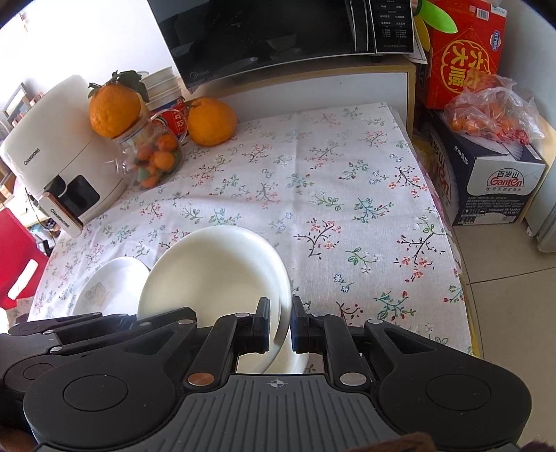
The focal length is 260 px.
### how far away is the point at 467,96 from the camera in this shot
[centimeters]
The depth is 41.4 cm.

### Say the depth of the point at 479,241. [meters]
The camera is 0.545 m from the point at 479,241.

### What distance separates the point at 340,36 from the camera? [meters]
The camera is 0.335 m from the point at 340,36.

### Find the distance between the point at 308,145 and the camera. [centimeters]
I'd estimate 41.3 cm.

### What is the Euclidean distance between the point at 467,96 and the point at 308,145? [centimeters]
roughly 43.0 cm

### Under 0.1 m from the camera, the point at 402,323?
No.

